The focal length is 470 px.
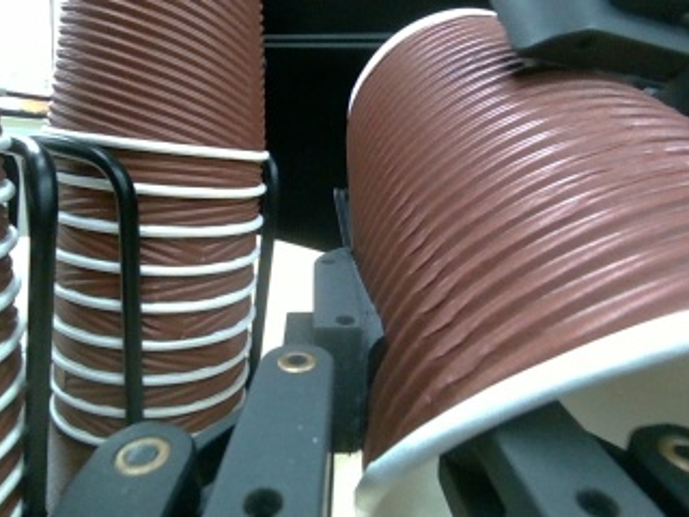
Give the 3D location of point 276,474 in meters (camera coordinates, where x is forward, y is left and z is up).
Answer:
(0.051, 0.008, -0.024)

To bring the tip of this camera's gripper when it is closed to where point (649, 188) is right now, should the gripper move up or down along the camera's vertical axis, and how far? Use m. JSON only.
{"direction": "up", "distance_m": 0.018}

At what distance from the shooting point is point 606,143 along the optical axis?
7.8cm

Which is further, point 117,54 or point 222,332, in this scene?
point 222,332

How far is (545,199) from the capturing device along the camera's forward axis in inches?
2.86

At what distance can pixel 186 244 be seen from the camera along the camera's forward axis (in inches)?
6.54

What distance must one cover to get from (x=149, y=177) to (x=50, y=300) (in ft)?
0.167

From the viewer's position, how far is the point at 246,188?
18.1 cm

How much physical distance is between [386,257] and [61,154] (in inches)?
4.64

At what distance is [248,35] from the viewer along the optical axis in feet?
0.583

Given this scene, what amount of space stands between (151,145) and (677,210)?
0.468 feet

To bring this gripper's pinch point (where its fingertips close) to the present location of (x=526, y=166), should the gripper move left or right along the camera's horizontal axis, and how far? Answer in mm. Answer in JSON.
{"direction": "right", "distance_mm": 26}

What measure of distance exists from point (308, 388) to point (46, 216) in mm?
99

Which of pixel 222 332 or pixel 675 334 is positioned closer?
pixel 675 334

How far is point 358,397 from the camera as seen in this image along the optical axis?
8.1 centimetres

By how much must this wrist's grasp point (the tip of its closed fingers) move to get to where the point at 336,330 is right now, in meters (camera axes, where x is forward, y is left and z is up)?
(-0.034, 0.005, -0.005)

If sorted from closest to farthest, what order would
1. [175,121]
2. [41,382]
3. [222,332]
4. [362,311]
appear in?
1. [362,311]
2. [41,382]
3. [175,121]
4. [222,332]

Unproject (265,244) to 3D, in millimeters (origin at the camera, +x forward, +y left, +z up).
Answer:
(213, 36, 6)

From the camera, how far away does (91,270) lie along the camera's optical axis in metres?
0.160

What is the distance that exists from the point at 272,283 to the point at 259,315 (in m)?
0.234

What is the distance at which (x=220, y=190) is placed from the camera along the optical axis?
168 mm

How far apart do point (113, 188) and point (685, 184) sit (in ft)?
0.473

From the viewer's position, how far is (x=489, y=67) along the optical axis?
0.340 feet

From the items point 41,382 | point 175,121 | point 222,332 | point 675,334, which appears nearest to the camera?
point 675,334

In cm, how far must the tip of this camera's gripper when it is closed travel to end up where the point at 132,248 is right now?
8.3

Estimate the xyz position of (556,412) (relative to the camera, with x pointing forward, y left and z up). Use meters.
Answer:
(0.062, -0.027, -0.020)

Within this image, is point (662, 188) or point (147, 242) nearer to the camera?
point (662, 188)
